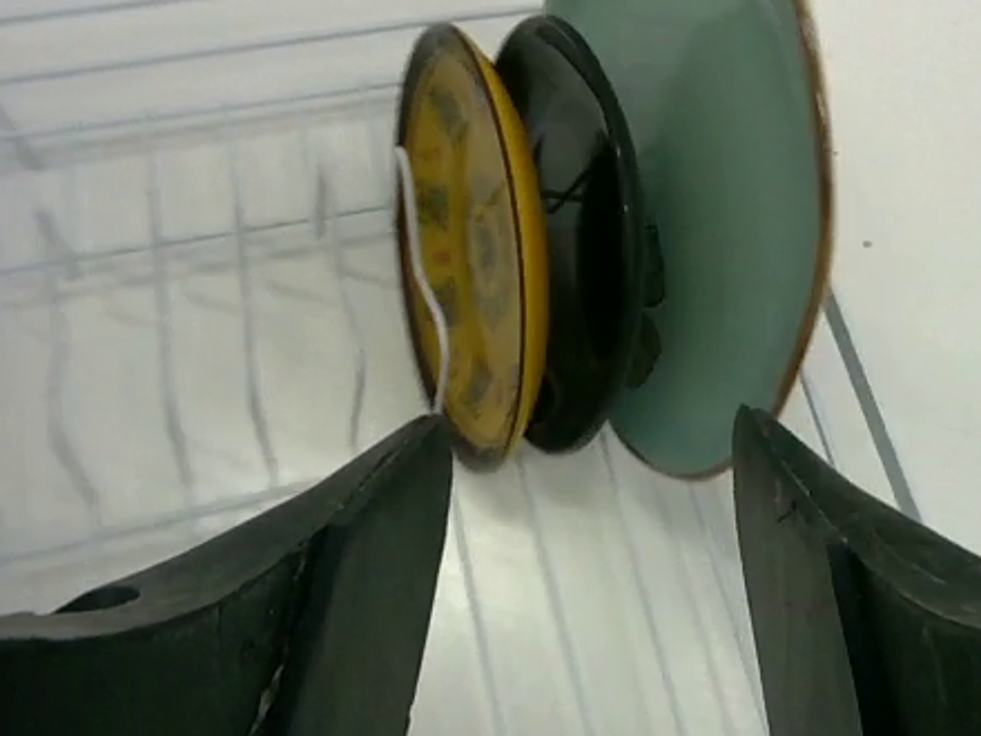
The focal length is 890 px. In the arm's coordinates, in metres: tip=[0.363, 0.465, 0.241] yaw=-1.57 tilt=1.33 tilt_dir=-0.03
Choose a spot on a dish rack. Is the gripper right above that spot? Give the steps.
Dish rack: at (175, 224)
Where the gripper would land: (558, 609)
Gap right in the image ≈ -0.165 m
Gap up in the image ≈ 0.151 m
Image right, in the arm's axes = (cos(yaw), sin(yaw)) = (cos(-1.57), sin(-1.57)) = (0.001, -1.000)
Image up, in the arm's axes = (-sin(yaw), cos(yaw)) = (1.000, 0.001)
Move = gap right × image right + gap up × image up = -0.165 × (0.001, -1.000) + 0.151 × (1.000, 0.001) = (0.151, 0.165) m
Target = tip + move = (0.363, 0.465) + (0.151, 0.165) = (0.514, 0.630) m
Length of the move = √(0.151² + 0.165²) = 0.224 m
Lined up (within 0.02 m)? 0.224 ≥ 0.02, so no
